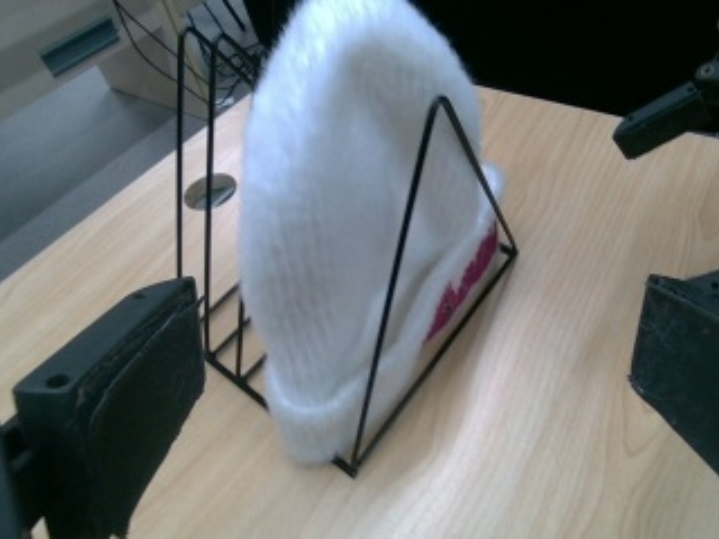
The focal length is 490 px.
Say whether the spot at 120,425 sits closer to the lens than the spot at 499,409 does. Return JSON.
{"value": true}
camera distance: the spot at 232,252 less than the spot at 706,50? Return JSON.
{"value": true}
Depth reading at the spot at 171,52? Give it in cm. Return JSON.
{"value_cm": 147}
